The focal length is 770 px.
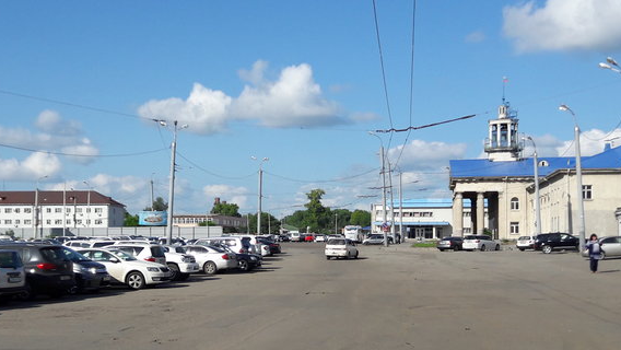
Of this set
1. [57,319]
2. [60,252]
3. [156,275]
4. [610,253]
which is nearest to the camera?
[57,319]

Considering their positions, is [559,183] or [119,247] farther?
[559,183]

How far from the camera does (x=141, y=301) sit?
20.4 m

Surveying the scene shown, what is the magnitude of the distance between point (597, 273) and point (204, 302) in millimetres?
18251

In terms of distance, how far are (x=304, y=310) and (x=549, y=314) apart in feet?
17.0

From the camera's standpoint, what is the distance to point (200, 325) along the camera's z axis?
14.4 m

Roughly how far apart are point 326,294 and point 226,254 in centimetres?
1595

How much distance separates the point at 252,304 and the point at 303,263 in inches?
1117

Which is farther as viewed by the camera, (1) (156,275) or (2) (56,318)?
(1) (156,275)

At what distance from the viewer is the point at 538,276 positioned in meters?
30.9

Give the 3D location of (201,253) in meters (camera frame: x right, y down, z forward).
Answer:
(-5.29, 3.80, 36.95)

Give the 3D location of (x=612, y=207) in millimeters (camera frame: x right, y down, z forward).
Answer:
(28840, 3233, 77635)

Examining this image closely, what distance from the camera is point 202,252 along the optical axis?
122 feet

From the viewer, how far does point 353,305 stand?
1857 cm

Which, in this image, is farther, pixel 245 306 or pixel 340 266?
pixel 340 266

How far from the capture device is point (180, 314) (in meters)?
16.5

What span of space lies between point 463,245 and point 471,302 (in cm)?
5112

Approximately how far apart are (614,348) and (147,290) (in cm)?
1671

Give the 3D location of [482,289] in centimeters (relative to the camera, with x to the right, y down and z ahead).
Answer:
(524, 353, 2418)

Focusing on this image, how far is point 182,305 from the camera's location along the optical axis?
61.5ft

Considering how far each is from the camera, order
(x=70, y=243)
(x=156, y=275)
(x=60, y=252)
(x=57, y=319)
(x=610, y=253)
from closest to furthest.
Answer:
(x=57, y=319) → (x=60, y=252) → (x=156, y=275) → (x=70, y=243) → (x=610, y=253)

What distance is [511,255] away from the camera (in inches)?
2172

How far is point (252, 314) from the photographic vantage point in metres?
16.4
